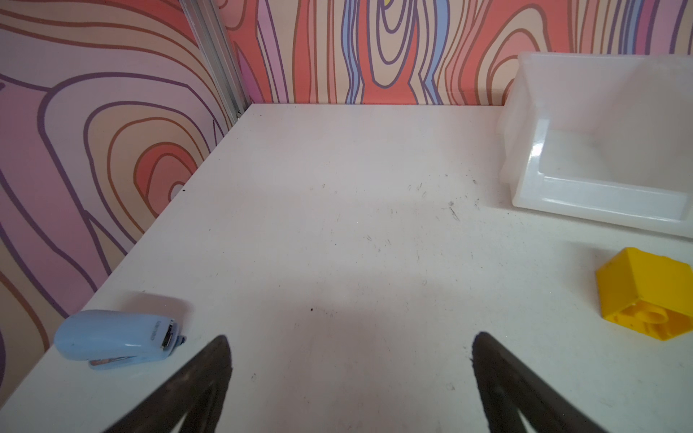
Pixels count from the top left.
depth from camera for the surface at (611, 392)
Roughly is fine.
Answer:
14 cm
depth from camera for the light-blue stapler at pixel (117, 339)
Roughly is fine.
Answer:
15 cm
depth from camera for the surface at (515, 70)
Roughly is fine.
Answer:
36 cm
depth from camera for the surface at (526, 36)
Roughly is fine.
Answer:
33 cm
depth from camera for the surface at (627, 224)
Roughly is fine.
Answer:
19 cm
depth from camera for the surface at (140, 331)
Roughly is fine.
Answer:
15 cm
